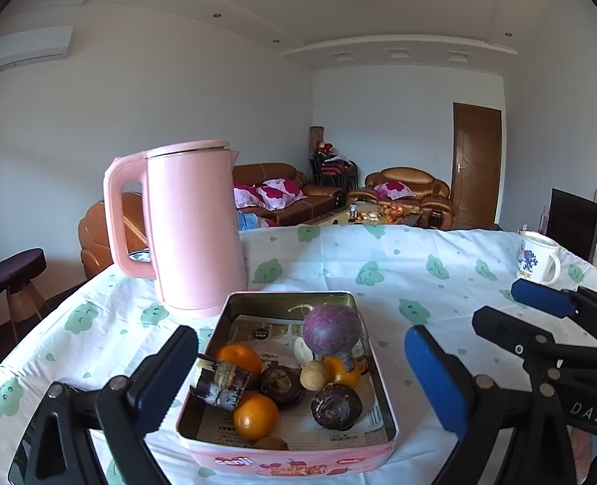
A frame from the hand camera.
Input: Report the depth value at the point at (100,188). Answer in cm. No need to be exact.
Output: It's 174 cm away.
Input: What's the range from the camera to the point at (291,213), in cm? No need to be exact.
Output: It's 263 cm away.
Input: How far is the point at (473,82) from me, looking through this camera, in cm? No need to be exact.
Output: It's roughly 292 cm from the lens.
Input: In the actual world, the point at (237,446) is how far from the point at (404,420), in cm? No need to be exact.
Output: About 14 cm.
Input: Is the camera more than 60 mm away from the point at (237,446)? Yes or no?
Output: yes
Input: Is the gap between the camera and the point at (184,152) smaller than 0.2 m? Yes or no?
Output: no
